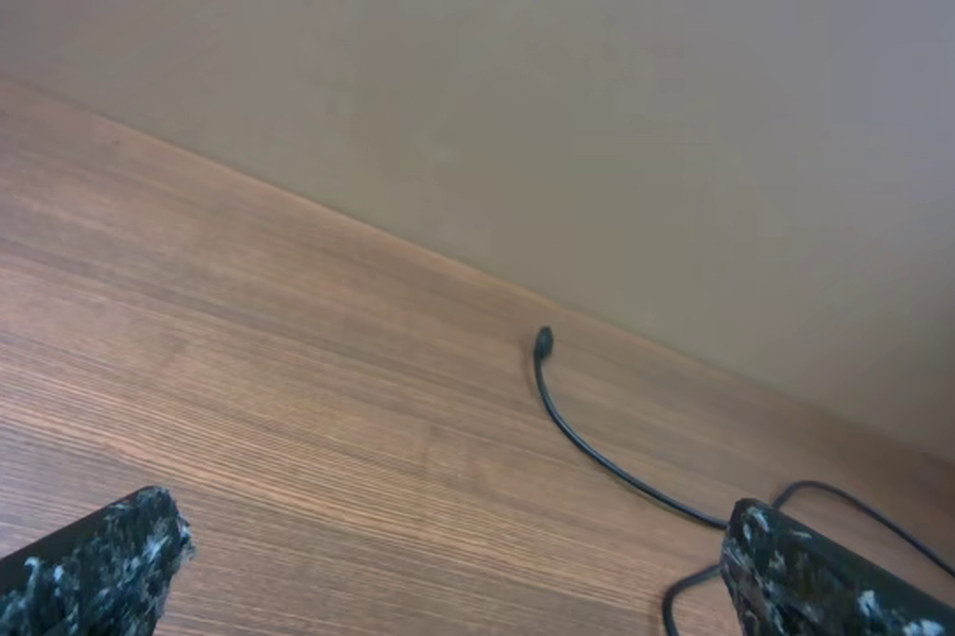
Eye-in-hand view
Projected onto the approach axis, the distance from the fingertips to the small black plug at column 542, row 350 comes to 0.391m.
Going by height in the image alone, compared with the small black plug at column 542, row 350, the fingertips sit lower.
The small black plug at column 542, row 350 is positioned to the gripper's right.
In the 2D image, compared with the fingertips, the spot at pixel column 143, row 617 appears lower.
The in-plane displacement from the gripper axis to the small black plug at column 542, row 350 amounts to 0.076m to the right and 0.186m down.
